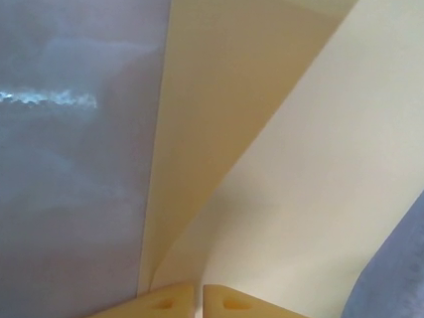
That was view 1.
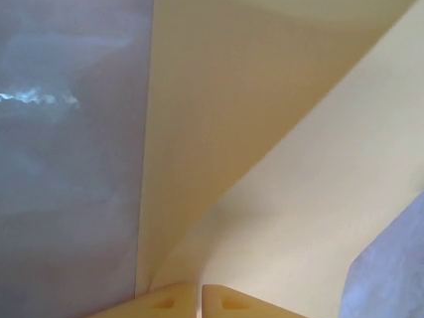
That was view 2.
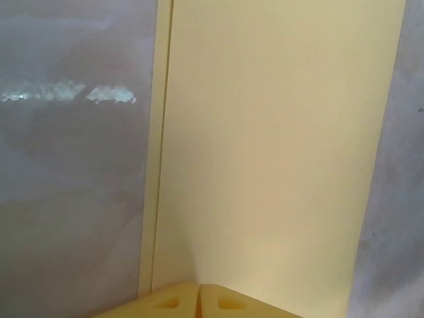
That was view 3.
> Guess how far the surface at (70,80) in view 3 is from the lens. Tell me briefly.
Depth: 6.3 centimetres.
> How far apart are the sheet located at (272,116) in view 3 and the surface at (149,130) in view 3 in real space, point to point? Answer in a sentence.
It's about 3.7 centimetres.
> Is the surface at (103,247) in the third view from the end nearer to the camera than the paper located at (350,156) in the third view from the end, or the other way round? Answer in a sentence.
The nearer one is the surface at (103,247) in the third view from the end.
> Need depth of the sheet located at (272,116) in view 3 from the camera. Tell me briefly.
Around 10.0 centimetres.
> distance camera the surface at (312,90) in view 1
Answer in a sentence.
The depth is 10.9 centimetres.
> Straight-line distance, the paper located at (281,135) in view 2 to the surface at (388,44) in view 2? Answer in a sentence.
The distance is about 5.7 centimetres.
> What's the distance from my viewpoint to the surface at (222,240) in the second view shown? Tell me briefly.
9.8 centimetres from the camera.
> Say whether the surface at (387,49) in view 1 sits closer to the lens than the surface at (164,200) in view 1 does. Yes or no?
No.
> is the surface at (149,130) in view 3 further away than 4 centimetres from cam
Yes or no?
Yes.
